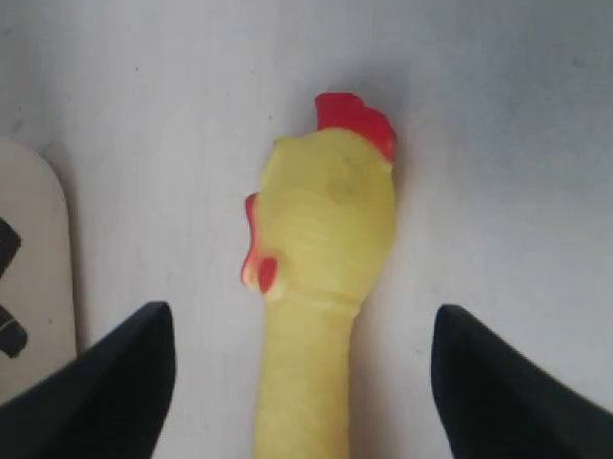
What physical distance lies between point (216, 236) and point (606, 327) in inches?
5.23

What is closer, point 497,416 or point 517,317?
point 497,416

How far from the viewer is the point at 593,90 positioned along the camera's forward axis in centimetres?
14.9

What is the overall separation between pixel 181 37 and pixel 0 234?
4.28 inches

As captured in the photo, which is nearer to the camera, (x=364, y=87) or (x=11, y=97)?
(x=364, y=87)

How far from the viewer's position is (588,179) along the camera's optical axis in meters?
0.149

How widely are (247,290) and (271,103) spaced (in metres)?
0.072

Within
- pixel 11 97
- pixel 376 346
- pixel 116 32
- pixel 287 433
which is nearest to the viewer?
pixel 287 433

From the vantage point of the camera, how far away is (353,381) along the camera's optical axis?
0.177 m

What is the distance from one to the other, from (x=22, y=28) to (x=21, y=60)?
1.7 centimetres

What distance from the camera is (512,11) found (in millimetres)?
159

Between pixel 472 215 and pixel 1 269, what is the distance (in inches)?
7.02

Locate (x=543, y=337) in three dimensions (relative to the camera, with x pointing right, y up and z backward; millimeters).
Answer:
(68, -31, -153)

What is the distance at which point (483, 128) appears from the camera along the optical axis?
0.162m

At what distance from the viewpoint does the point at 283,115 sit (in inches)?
7.58

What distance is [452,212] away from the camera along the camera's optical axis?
0.165 meters

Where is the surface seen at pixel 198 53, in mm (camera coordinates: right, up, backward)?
(-45, 73, -212)

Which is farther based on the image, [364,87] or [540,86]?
[364,87]

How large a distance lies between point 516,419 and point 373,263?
0.074m

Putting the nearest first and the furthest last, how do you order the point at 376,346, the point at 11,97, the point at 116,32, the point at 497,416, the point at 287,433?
the point at 497,416 → the point at 287,433 → the point at 376,346 → the point at 116,32 → the point at 11,97

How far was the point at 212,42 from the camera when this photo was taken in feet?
0.684

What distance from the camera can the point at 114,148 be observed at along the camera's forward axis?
23.0cm

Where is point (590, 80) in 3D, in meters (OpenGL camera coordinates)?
(0.082, 0.043, -0.150)
